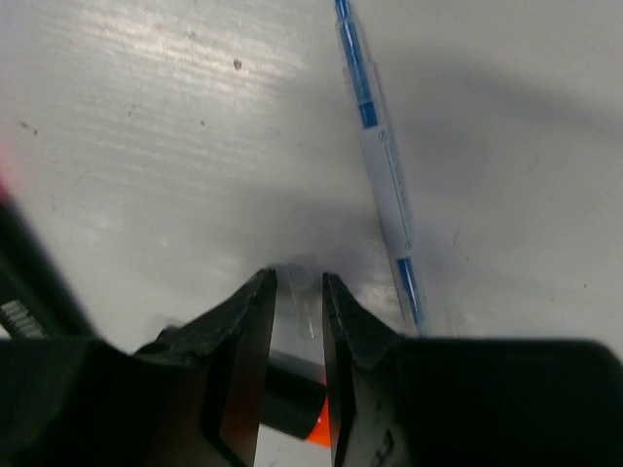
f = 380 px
Q: How far is the orange-capped highlighter at (292, 413) from me, looking through this camera? No need to be exact. Reply in plain English.
A: The estimated depth of the orange-capped highlighter at (292, 413) from the camera is 15 centimeters.
Q: Where along the depth axis is the blue pen at (384, 165), counting from the camera? No need to be exact. Reply in plain English.
A: The image puts the blue pen at (384, 165) at a depth of 13 centimeters.
Q: Estimate how far from the lens the surface at (136, 19) is. No need to be exact. Reply in plain English.
A: Seen from the camera, the surface at (136, 19) lies at a depth of 12 centimeters.
Q: What's the range from the camera to the surface at (48, 190)? No need to be exact. Reply in plain English.
A: The surface at (48, 190) appears at a camera distance of 14 centimeters.
